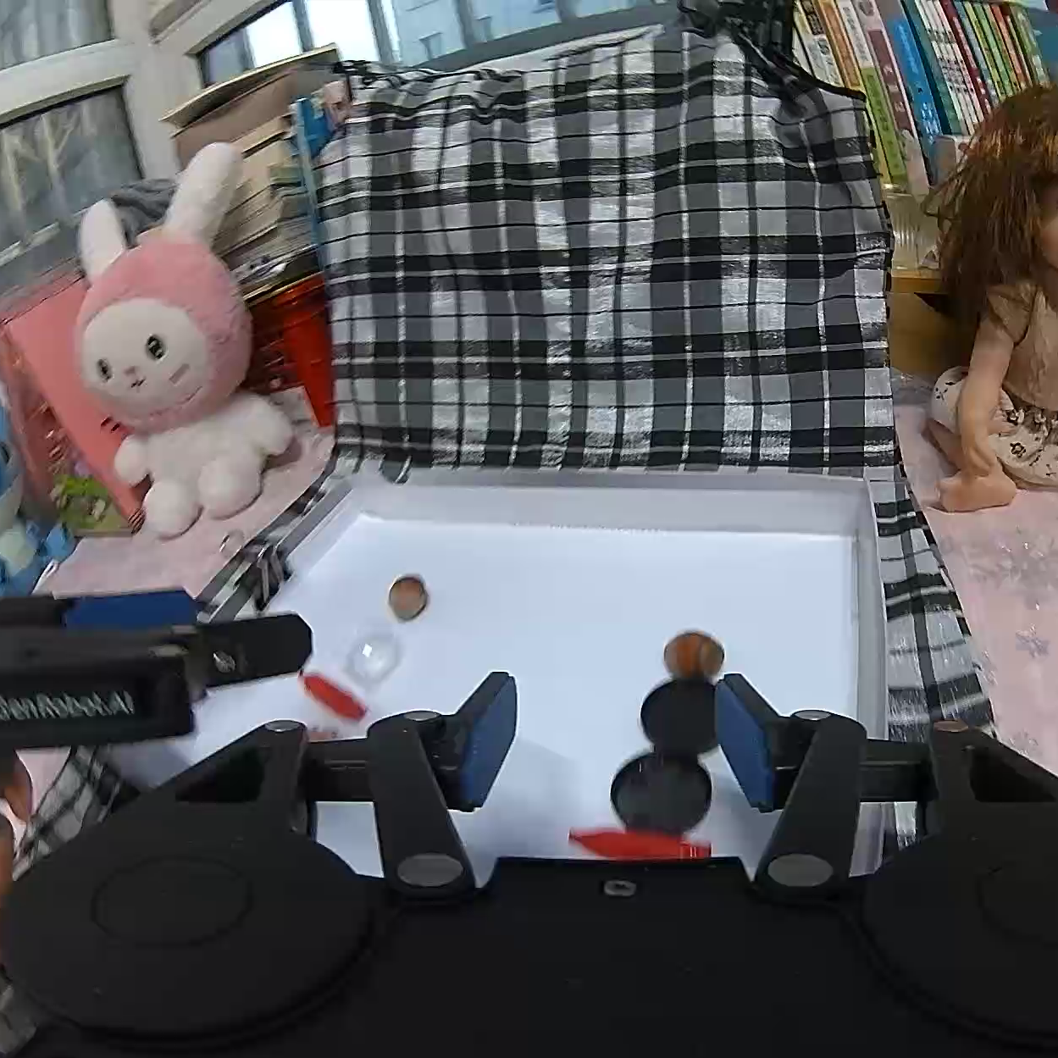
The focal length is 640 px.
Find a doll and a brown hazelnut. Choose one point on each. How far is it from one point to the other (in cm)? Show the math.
Doll: at (1057, 212), depth ≈ 22.9 cm
Brown hazelnut: at (695, 656), depth ≈ 23.3 cm
Offset across the image ≈ 28.2 cm
Depth offset = 23.3 - 22.9 = 0.4 cm
Total distance = sqrt(offset across the image^2 + depth offset^2) = sqrt(28.2^2 + 0.4^2) = 28.2 cm
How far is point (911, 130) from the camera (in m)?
0.343
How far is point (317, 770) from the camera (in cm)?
8.0
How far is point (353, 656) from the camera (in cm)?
27.5
